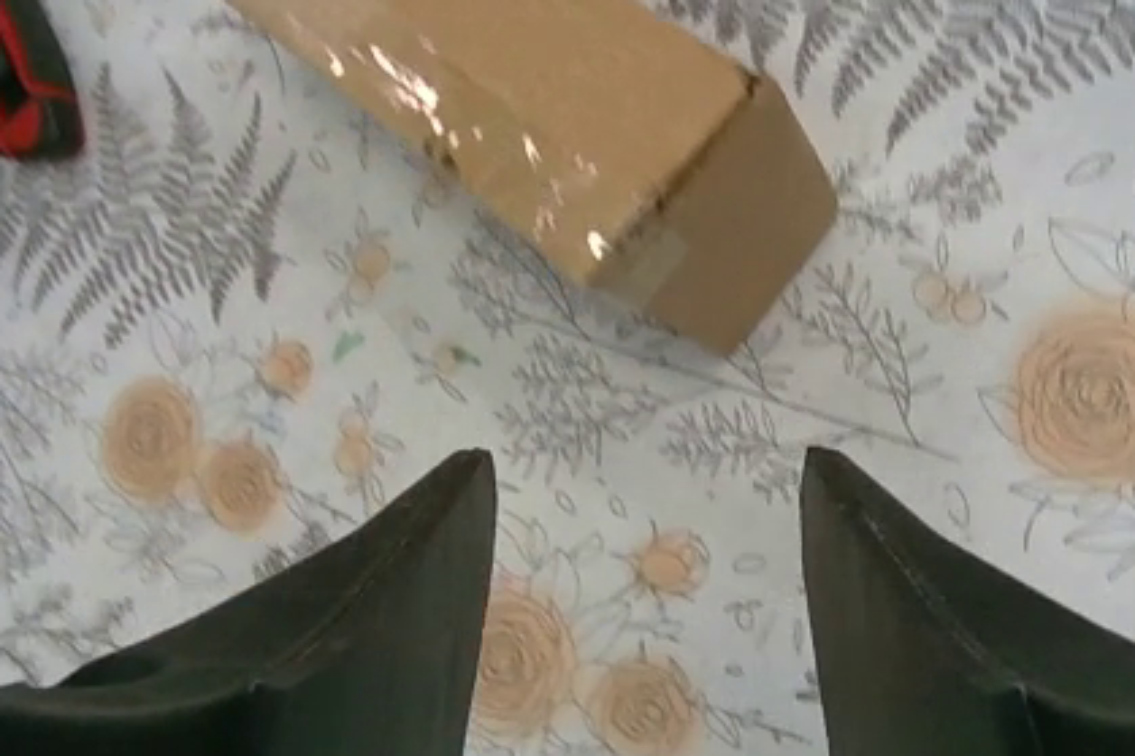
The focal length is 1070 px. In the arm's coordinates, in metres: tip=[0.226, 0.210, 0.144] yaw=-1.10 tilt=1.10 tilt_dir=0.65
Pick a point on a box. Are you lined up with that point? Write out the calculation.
Box: pixel (659, 169)
Where the gripper would land if lowered vertically: (825, 507)
Offset right in the image ≈ -0.011 m
Offset up in the image ≈ 0.060 m
Image right, in the arm's axes = (cos(yaw), sin(yaw)) = (cos(-1.10), sin(-1.10)) = (0.454, -0.891)
Image up, in the arm's axes = (-sin(yaw), cos(yaw)) = (0.891, 0.454)
Move = offset right × image right + offset up × image up = -0.011 × (0.454, -0.891) + 0.060 × (0.891, 0.454) = (0.048, 0.037) m
Target = tip + move = (0.226, 0.210) + (0.048, 0.037) = (0.274, 0.247) m
Distance to move = √(0.048² + 0.037²) = 0.061 m
Lined up (within 0.02 m)? 0.061 ≥ 0.02, so no
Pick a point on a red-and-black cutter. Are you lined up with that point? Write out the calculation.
Red-and-black cutter: pixel (20, 96)
Where the gripper would land if lowered vertically: (825, 507)
Offset right in the image ≈ -0.277 m
Offset up in the image ≈ 0.144 m
Image right, in the arm's axes = (cos(yaw), sin(yaw)) = (cos(-1.10), sin(-1.10)) = (0.454, -0.891)
Image up, in the arm's axes = (-sin(yaw), cos(yaw)) = (0.891, 0.454)
Move = offset right × image right + offset up × image up = -0.277 × (0.454, -0.891) + 0.144 × (0.891, 0.454) = (0.003, 0.312) m
Target = tip + move = (0.226, 0.210) + (0.003, 0.312) = (0.229, 0.522) m
Distance to move = √(0.003² + 0.312²) = 0.312 m
Lined up (within 0.02 m)? 0.312 ≥ 0.02, so no
